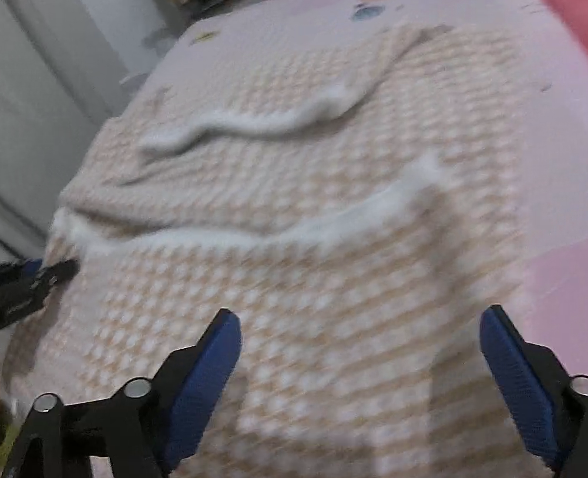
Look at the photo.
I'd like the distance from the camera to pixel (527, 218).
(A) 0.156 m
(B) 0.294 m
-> A
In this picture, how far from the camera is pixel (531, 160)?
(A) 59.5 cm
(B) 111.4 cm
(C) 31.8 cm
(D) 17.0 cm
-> D
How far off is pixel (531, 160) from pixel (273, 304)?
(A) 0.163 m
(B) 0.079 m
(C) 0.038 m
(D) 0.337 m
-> A
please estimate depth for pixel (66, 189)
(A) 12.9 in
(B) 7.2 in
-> A
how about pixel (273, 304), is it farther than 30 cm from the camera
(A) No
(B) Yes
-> A
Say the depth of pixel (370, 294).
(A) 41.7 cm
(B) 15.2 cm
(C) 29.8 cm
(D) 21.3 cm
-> B
